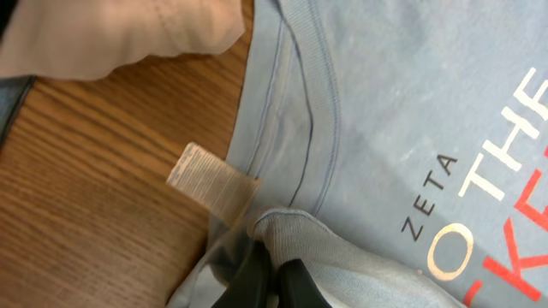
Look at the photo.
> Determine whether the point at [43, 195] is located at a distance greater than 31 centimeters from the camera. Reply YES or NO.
NO
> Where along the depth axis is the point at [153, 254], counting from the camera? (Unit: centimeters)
Looks like 15.6 centimeters.
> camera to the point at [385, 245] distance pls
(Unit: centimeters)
Estimated at 17.8 centimeters.
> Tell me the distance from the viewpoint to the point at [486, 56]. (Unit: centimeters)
It's 18.1 centimeters away.
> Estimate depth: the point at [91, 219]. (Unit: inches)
It's 5.9 inches away.
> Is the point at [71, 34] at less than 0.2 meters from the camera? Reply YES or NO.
YES
